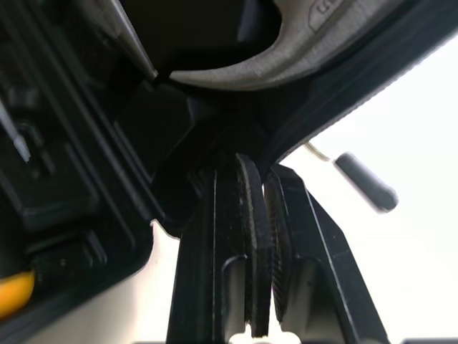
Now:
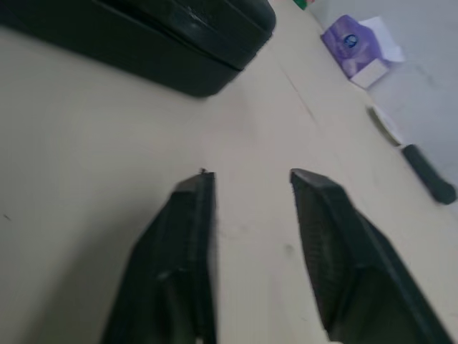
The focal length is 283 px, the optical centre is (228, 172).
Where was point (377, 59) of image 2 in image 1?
hidden
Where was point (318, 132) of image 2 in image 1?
hidden
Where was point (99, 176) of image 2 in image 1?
out of view
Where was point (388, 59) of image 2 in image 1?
hidden
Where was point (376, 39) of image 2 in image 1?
hidden
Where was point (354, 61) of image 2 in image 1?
hidden
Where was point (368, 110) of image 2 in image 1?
hidden
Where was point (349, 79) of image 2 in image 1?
hidden
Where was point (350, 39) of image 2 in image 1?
hidden
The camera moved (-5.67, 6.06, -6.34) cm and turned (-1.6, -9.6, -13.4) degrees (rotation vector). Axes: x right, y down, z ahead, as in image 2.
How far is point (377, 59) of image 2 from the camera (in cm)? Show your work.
In image 1: hidden, so can't triangulate
Depth ≈ 50.9 cm
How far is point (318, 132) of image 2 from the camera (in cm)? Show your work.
In image 1: hidden, so can't triangulate
Depth ≈ 26.5 cm
